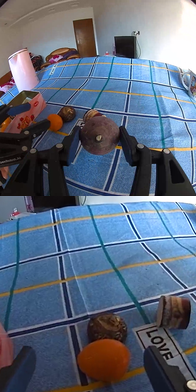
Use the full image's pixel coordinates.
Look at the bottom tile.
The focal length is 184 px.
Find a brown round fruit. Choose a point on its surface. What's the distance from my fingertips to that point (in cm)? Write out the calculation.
Where the fingertips would meet: at (88, 349), depth ≈ 13.1 cm
Brown round fruit: at (107, 328), depth ≈ 16.1 cm
Forward = object depth − fingertip depth = 16.1 − 13.1 = 3.0 cm
Right of the fingertips ≈ 1.6 cm
Down from the fingertips ≈ -1.1 cm
Total distance = √(forward² + right² + down²) = √(3.0² + 1.6² + (-1.1)²) = 3.6 cm
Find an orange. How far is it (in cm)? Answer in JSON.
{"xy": [104, 363], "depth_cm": 13.1}
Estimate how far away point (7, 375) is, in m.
0.078
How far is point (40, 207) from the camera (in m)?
1.816
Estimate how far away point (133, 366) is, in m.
0.149
